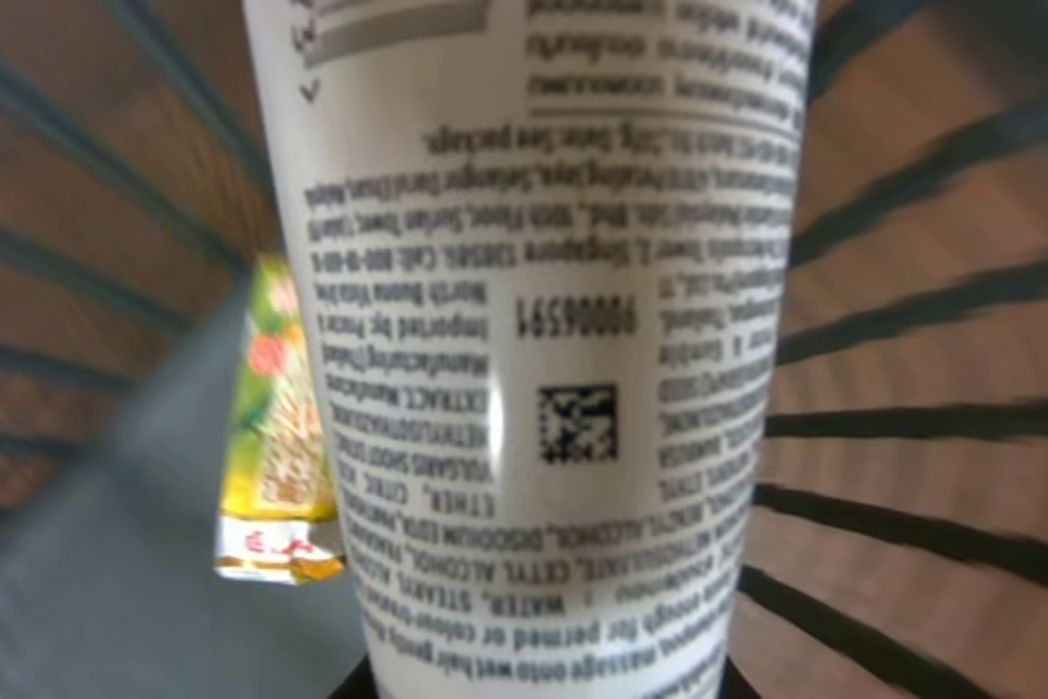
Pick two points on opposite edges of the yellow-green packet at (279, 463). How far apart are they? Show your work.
Real size ≈ 14.0 cm
Edge pixels: (279, 257), (279, 581)
Size in pixels = 581 - 257 = 324 px
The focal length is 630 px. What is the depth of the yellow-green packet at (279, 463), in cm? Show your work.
Depth = focal length * real size / size in pixels = 630 * 14.0 / 324 = 27.2 cm
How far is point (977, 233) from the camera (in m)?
0.143
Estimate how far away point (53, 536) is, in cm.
28.7
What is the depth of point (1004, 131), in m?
0.123
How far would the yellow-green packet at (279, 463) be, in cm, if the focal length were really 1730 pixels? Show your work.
Depth = focal length * real size / size in pixels = 1730 * 14.0 / 324 = 74.8 cm
